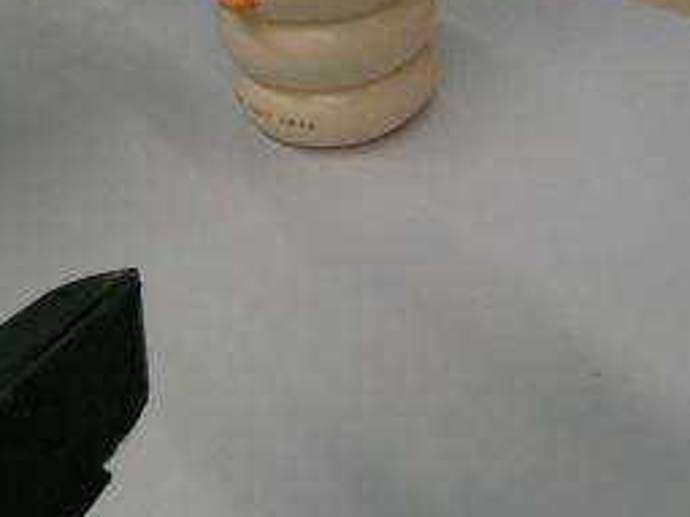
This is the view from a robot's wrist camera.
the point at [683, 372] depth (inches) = 7.5
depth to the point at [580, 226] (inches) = 9.3
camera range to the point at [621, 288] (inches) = 8.4
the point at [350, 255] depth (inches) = 9.5
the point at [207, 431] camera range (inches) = 7.8
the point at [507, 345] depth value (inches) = 8.1
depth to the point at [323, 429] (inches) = 7.6
